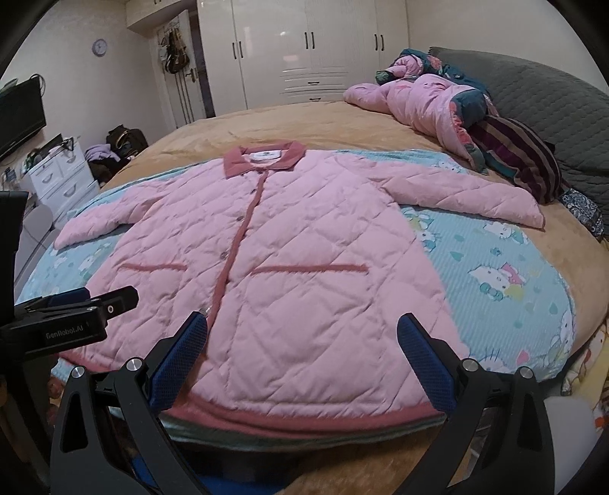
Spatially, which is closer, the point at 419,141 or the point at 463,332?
the point at 463,332

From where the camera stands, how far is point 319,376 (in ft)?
0.609

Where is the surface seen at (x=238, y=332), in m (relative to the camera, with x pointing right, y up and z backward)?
(-0.067, -0.088, -0.230)

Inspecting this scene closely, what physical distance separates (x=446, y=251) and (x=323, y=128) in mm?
821

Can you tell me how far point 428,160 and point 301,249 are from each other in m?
0.565

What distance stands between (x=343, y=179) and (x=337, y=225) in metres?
0.169

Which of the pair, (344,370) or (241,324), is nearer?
(344,370)

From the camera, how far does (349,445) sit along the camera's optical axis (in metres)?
0.187

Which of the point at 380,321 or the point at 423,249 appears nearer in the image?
the point at 380,321

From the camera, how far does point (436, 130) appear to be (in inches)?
26.69

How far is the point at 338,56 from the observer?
77.49 inches

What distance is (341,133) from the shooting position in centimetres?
86.5

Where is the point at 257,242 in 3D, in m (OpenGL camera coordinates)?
(-0.067, 0.012, -0.348)

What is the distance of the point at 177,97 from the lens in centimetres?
248.4

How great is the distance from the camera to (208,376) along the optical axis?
0.657ft

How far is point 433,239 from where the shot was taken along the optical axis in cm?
36.0

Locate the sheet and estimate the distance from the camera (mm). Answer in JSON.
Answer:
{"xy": [495, 266], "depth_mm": 293}

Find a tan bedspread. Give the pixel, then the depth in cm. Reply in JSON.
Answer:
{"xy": [304, 122], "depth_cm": 105.9}

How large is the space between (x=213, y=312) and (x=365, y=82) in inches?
116.16

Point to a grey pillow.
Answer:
(551, 106)
